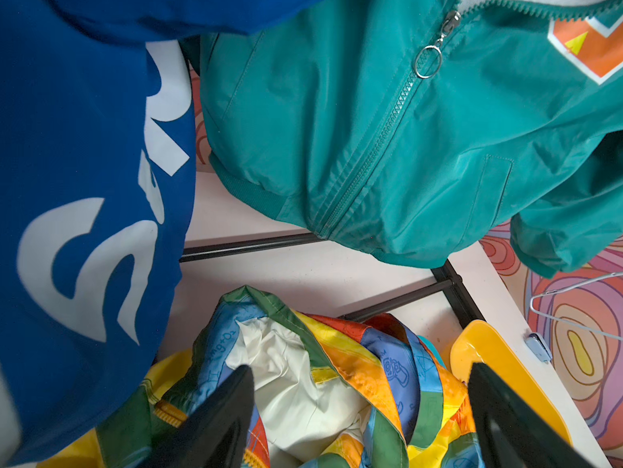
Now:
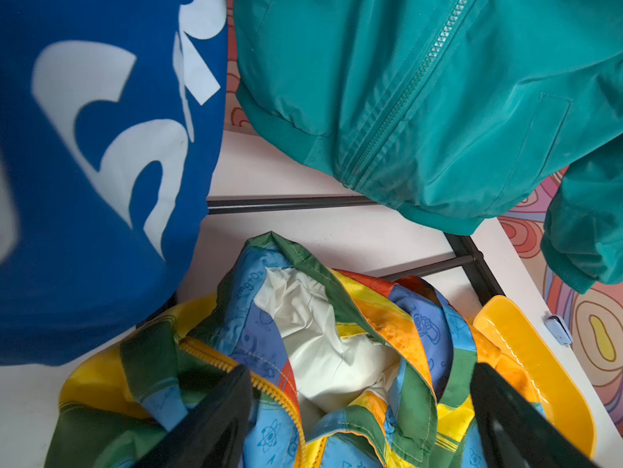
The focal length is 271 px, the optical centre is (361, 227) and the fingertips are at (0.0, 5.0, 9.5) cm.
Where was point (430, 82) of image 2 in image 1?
[386, 155]
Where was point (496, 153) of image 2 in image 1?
[452, 208]
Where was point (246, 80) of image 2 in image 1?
[216, 152]
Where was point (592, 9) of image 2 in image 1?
[516, 92]
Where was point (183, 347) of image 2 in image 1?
[157, 413]
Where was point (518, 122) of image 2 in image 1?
[470, 180]
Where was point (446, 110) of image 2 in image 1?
[403, 176]
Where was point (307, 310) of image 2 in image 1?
[282, 358]
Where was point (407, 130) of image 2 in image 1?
[371, 194]
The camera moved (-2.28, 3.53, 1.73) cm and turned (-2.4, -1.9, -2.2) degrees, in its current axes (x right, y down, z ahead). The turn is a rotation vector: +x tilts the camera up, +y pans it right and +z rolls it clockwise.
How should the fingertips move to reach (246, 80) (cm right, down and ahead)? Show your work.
Same point in image 1: (216, 152)
Lens distortion: small, but non-square pixels can throw off triangulation
Depth by eye ≈ 23.0 cm
Right of the camera ≈ -9.7 cm
Down from the camera ≈ -11.7 cm
From the fingertips = (right, down, depth) − fingertips = (-9.7, -11.7, 23.0) − (0.0, 5.0, 9.5) = (-9.7, -16.7, 13.5) cm
If I closed now, would that point be between the fingertips? no
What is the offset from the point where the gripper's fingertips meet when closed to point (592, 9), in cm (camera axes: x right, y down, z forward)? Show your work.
Same point in image 1: (516, 92)
Lens distortion: small
With the camera's turn undone = (516, 92) rotated by (2.4, 1.9, 2.2) degrees = (537, 81)
Parallax in y = 81 − 9 = 72 px
Pixels from centre = 81 − 227 = -146 px
Depth = (focal length × move down − pixels from centre × move ahead) / parallax = (271 × 3.53 − (-146) × 1.73) / 72 = (956.63 − (-252.58)) / 72 = 1209.21 / 72 = 16.8 cm
Right of the camera ≈ 14.4 cm
Down from the camera ≈ -12.7 cm
From the fingertips = (right, down, depth) − fingertips = (14.4, -12.7, 16.8) − (0.0, 5.0, 9.5) = (14.4, -17.7, 7.3) cm
If I closed now, would that point be between the fingertips? no
